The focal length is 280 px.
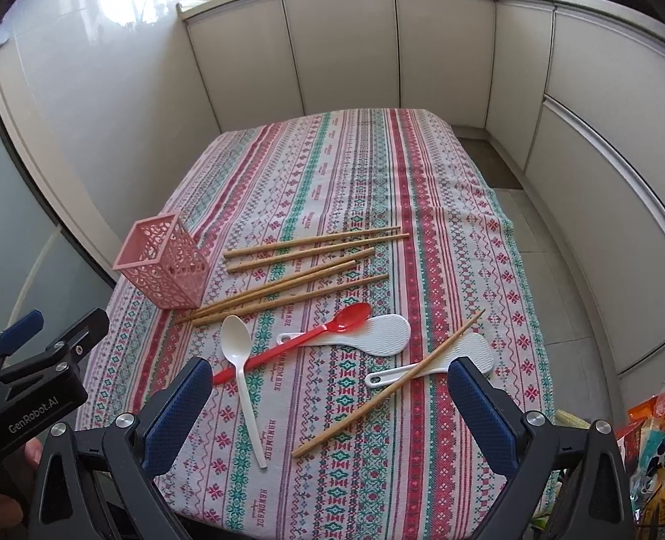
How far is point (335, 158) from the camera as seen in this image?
19.82 inches

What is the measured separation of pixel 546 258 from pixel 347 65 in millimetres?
993

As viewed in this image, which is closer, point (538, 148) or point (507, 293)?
point (507, 293)

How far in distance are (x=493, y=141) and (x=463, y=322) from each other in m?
1.144

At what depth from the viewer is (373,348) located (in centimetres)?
27.3

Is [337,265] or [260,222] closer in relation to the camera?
[337,265]

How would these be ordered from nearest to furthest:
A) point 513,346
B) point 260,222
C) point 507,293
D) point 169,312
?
point 513,346
point 507,293
point 169,312
point 260,222

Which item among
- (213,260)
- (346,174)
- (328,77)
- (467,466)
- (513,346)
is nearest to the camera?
(467,466)

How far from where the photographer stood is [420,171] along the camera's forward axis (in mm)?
450

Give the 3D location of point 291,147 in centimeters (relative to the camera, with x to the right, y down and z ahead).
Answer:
(-8.6, -26.0, 55.1)

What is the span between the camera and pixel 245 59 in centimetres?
85.3

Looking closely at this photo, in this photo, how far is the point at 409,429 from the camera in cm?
22.0

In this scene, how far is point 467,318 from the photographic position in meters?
0.279

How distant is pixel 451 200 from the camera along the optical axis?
399 millimetres

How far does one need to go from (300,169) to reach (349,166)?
90 millimetres

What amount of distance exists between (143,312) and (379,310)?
32.4 cm

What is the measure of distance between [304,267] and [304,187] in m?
0.177

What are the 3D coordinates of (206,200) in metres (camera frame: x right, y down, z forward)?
(-0.234, -0.131, 0.476)

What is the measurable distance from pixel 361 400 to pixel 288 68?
115.5 cm

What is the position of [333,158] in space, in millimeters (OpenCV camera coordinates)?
(1, -212, 504)

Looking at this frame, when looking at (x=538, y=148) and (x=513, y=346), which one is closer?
(x=513, y=346)

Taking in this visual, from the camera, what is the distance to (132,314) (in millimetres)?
332

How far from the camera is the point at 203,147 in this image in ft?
3.279
